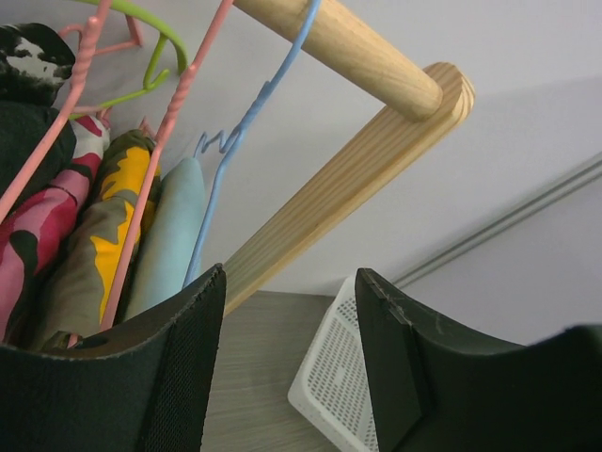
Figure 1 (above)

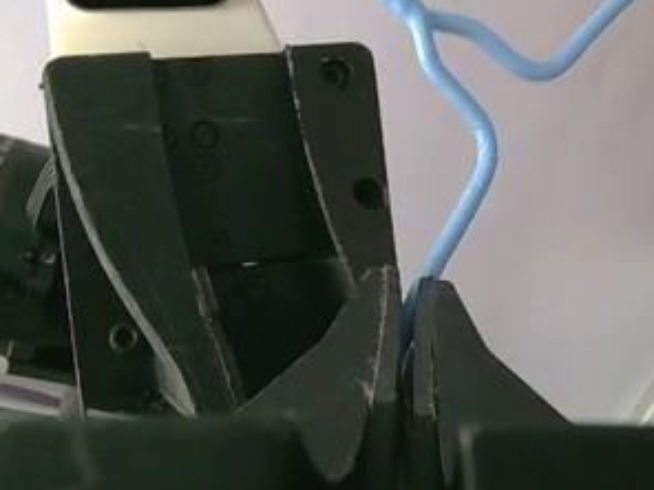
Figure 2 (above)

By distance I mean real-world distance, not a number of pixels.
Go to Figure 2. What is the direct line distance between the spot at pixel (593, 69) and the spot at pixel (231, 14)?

The Euclidean distance from the spot at pixel (593, 69) to the spot at pixel (231, 14) measures 48.0 cm.

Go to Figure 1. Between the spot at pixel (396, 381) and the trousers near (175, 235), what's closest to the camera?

Between the trousers near (175, 235) and the spot at pixel (396, 381), the nearer to the camera turns out to be the spot at pixel (396, 381).

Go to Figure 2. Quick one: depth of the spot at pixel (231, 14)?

The distance from the camera to the spot at pixel (231, 14) is 22.3 cm.

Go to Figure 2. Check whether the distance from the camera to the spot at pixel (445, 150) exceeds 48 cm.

yes

